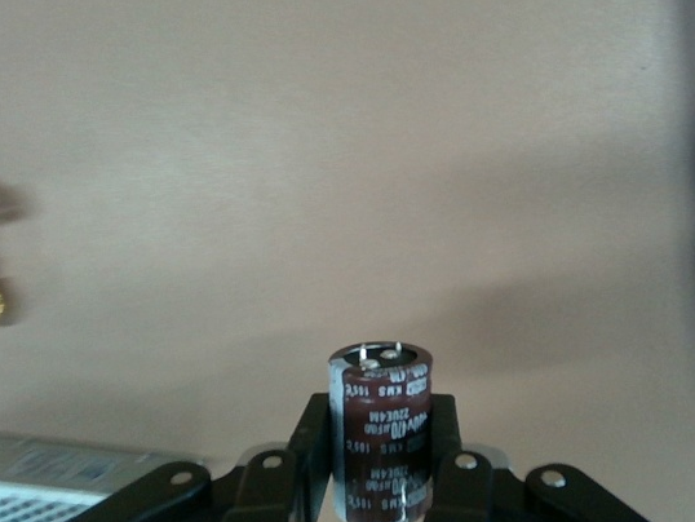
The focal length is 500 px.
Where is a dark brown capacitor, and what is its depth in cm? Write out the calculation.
Location: (380, 432)
Endpoints: (332, 436), (429, 436)
Span in pixels = 429 - 332 = 97 px
Real span ~ 2.7 cm
Distance = focal length * real span / span in pixels = 500 * 2.7 / 97 = 13.9 cm
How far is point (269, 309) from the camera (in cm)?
25.6
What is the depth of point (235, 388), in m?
0.26
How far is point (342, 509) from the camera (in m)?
0.14
